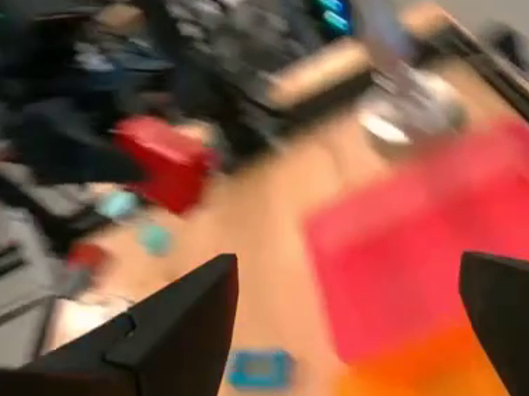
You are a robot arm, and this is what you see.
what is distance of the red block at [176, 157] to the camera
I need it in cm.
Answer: It's 28.9 cm away.
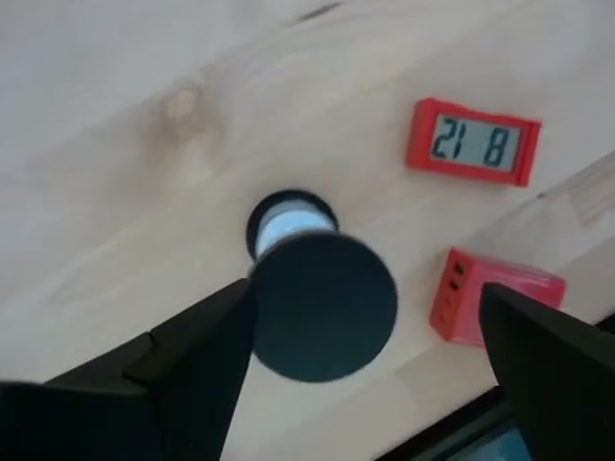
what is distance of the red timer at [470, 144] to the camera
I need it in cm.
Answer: It's 21.4 cm away.
